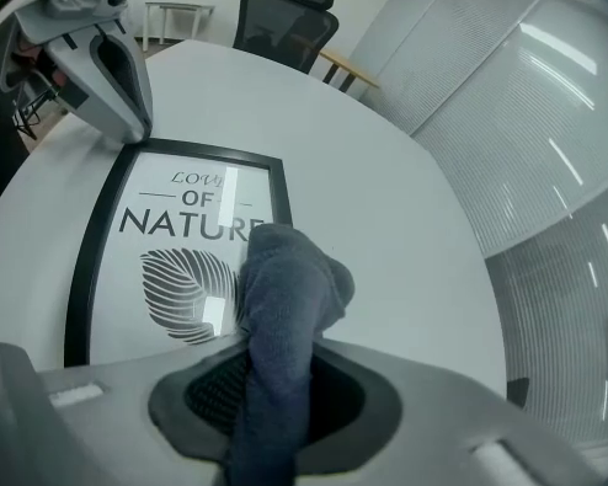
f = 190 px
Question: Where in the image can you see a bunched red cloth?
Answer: no bunched red cloth in this image

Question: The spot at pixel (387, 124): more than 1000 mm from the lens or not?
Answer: no

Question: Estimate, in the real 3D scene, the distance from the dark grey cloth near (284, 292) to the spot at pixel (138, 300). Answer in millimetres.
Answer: 90

